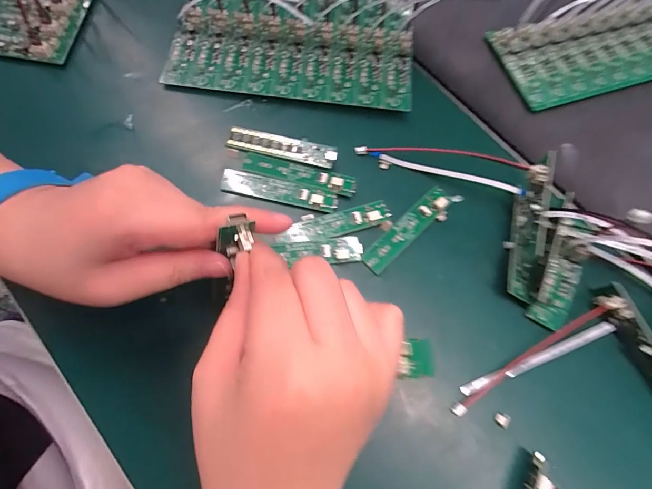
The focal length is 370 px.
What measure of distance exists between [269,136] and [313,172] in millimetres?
44

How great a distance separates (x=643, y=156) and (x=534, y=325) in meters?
0.18

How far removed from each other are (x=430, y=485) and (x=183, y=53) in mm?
361

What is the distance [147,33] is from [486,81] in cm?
29.4

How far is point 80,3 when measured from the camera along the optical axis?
0.32m

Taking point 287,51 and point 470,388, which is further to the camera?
point 287,51

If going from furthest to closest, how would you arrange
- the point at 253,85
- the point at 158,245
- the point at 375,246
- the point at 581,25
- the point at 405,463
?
the point at 581,25 → the point at 253,85 → the point at 375,246 → the point at 405,463 → the point at 158,245

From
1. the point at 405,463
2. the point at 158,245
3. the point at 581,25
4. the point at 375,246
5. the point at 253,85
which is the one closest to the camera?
the point at 158,245

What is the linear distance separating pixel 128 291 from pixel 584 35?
419 millimetres

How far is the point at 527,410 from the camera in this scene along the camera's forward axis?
0.782ft

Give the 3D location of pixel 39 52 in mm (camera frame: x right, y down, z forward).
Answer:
(-224, -150, 292)

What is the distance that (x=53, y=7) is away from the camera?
1.002ft

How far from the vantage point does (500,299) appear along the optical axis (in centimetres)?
26.4

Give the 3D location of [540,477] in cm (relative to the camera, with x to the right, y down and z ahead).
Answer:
(12.4, 13.5, 21.6)

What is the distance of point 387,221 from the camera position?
0.27m

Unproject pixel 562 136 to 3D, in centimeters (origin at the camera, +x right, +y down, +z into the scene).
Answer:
(19.5, -8.9, 30.7)

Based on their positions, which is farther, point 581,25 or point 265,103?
point 581,25

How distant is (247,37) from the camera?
0.31m

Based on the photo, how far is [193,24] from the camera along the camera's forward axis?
1.020 feet

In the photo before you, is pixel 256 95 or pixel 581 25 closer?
pixel 256 95

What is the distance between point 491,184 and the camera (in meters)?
0.28

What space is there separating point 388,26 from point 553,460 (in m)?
0.34

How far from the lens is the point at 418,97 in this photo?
298 mm
